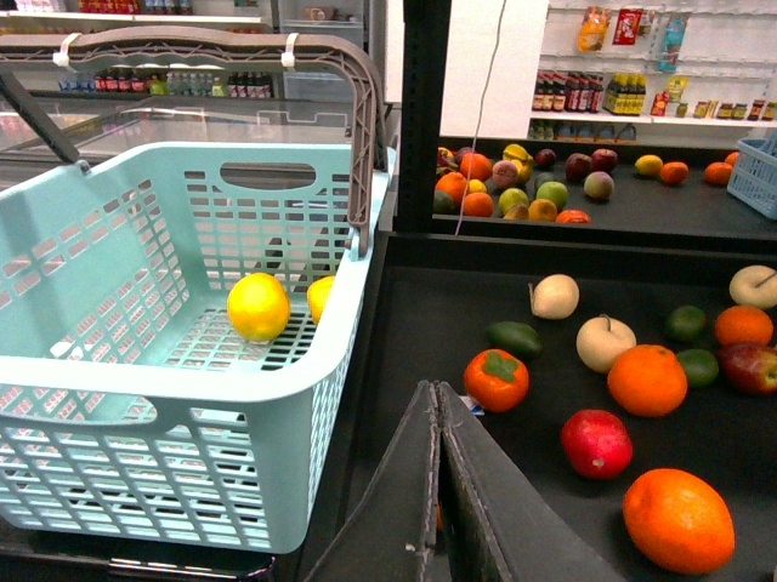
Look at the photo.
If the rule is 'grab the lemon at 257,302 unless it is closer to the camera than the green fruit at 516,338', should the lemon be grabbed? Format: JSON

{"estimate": "no"}

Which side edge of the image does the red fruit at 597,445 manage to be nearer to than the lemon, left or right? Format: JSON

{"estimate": "right"}

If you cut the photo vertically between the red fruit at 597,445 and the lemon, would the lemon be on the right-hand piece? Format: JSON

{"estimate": "no"}

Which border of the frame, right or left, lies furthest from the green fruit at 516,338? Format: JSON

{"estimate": "left"}

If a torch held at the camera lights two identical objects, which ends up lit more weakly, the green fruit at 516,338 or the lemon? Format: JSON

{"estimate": "the green fruit"}

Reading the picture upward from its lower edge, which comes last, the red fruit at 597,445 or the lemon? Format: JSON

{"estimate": "the lemon"}

